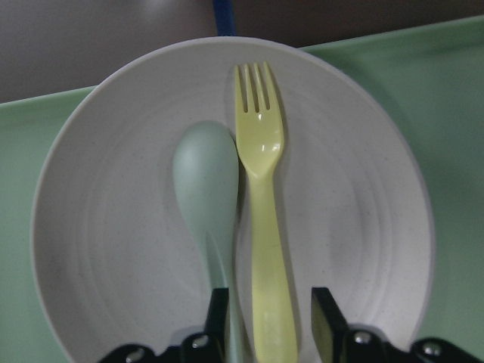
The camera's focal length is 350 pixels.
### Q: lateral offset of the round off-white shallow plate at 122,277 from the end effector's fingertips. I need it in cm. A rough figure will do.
left: 8 cm

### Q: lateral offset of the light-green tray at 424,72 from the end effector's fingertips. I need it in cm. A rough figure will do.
right: 8 cm

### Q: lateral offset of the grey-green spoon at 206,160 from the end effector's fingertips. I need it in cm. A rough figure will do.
left: 3 cm

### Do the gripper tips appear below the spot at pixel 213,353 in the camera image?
no

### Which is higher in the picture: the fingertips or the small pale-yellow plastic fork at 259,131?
the small pale-yellow plastic fork at 259,131

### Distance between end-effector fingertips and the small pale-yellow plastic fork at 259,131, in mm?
~88 mm

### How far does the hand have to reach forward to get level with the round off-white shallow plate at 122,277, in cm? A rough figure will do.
~4 cm

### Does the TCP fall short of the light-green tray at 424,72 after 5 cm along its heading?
no

